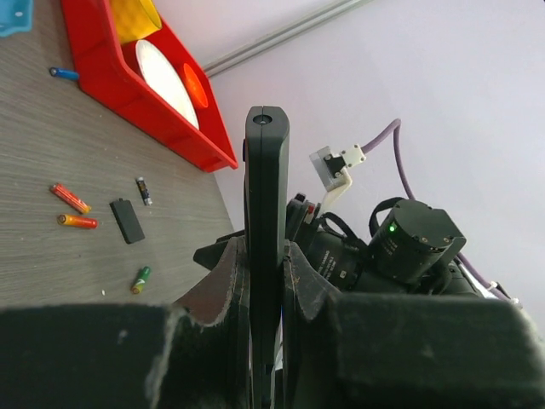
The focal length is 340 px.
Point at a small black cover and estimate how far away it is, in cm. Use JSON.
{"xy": [122, 208], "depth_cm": 42.3}
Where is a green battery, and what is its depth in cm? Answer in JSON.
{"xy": [145, 273], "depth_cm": 41.1}
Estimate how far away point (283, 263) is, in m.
0.112
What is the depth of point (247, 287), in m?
0.097
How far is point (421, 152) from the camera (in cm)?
82.7
